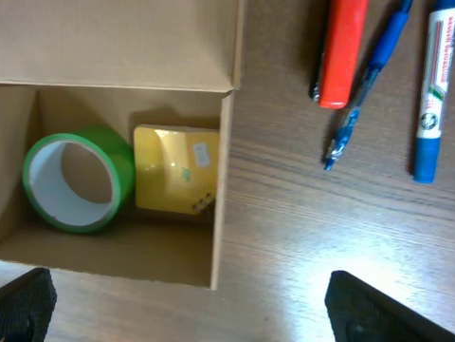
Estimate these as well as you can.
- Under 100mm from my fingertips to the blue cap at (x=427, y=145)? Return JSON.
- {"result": false}
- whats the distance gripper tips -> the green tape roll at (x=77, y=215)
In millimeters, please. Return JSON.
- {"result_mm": 226}
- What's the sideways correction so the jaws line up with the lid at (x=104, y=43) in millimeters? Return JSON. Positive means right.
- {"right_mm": -51}
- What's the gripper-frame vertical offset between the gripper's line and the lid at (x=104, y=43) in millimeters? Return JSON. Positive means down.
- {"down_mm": -64}
